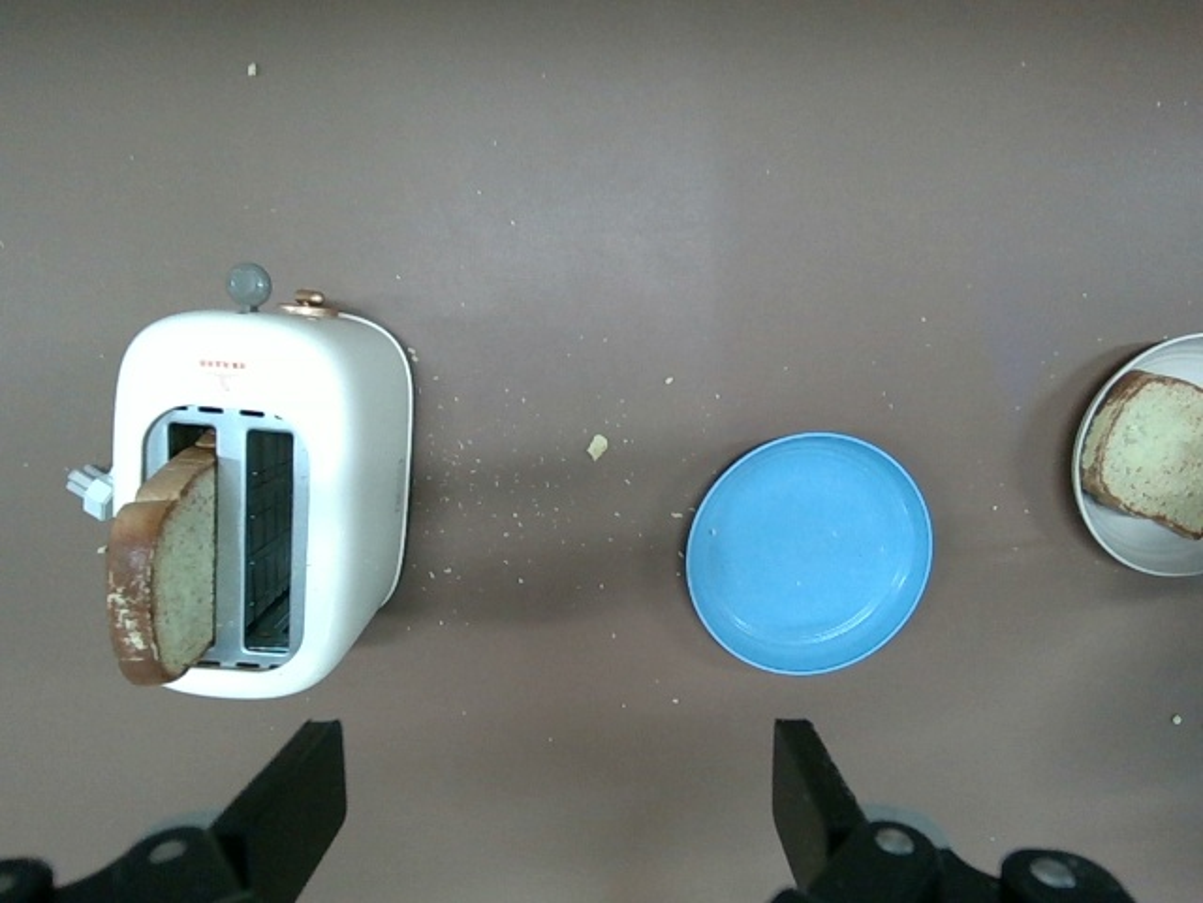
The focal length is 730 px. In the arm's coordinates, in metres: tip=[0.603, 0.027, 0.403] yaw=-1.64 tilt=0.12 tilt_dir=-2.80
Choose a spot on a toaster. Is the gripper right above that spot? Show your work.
Toaster: at (303, 386)
Spot straight below the gripper: (567, 435)
Error right in the image ≈ -0.139 m
Error up in the image ≈ 0.058 m
Image right, in the arm's axes = (cos(yaw), sin(yaw)) = (cos(-1.64), sin(-1.64)) = (-0.069, -0.998)
Image up, in the arm's axes = (-sin(yaw), cos(yaw)) = (0.998, -0.069)
Move = error right × image right + error up × image up = -0.139 × (-0.069, -0.998) + 0.058 × (0.998, -0.069) = (0.067, 0.135) m
New position = tip + move = (0.603, 0.027) + (0.067, 0.135) = (0.670, 0.162) m
Length of the move = √(0.067² + 0.135²) = 0.151 m
Lined up (within 0.02 m)? 0.151 ≥ 0.02, so no
